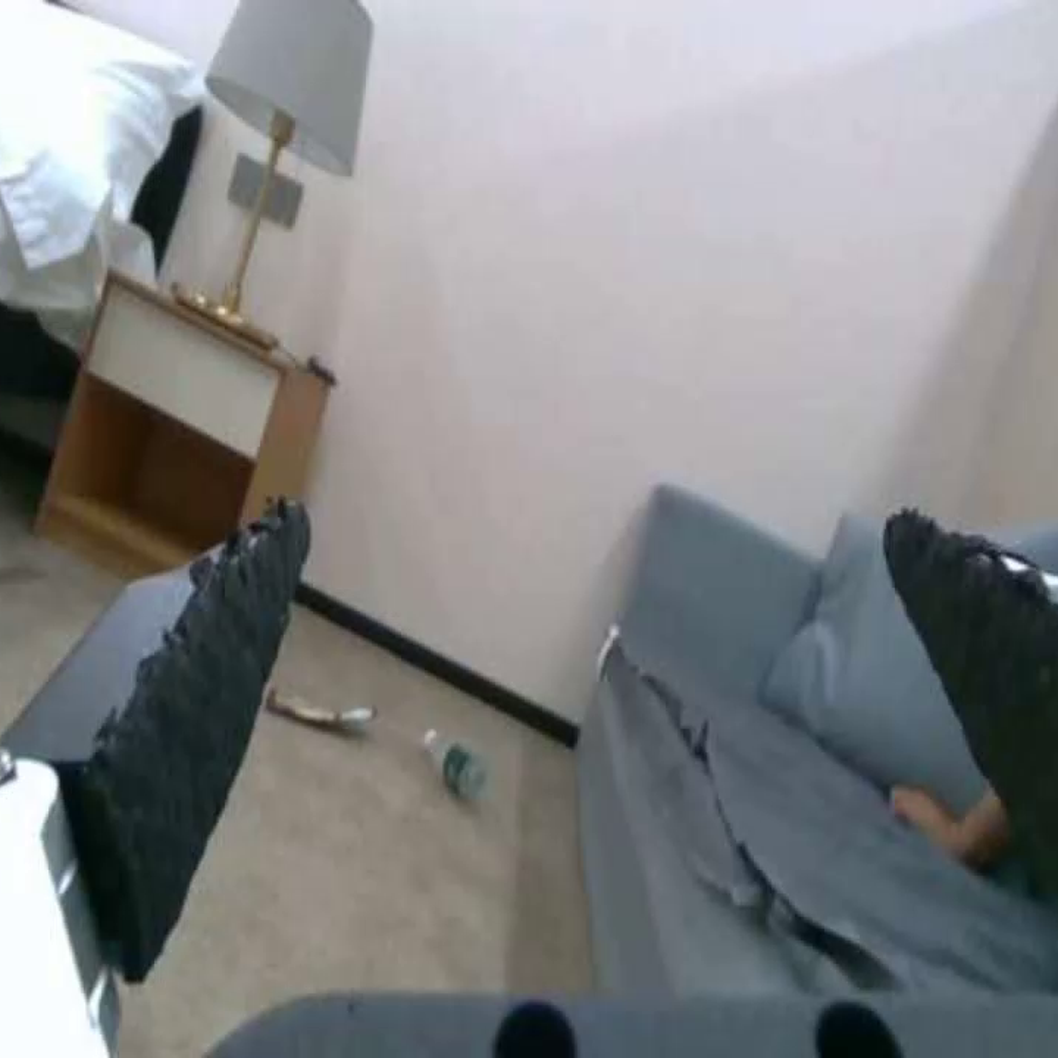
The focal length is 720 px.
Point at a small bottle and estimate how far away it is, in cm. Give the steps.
Location: (462, 769)
Endpoints: (426, 735), (481, 790)
Apparent span = √((481 - 426)² + (790 - 735)²) = 78 px
Physical span ≈ 15.7 cm
Depth = focal length · physical span / apparent span = 720 · 15.7 / 78 = 144.9 cm
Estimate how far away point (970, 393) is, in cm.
191.0
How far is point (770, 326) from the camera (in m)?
1.895
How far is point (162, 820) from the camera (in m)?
0.074
